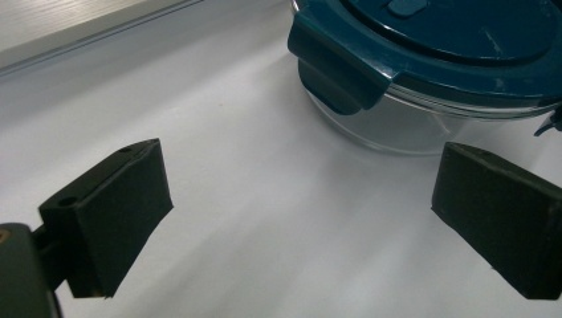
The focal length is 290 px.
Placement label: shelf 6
What distance is point (394, 70) from the camera at? Approximately 105 mm
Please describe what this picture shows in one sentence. The two black fingers of a gripper are held apart above a white surface, with a clear container with a dark blue lid standing at the upper right.
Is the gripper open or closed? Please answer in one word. Open
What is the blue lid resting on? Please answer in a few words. A clear container
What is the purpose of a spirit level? A spirit level is used to check whether a surface is perfectly horizontal or vertical.
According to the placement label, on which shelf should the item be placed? Shelf 6
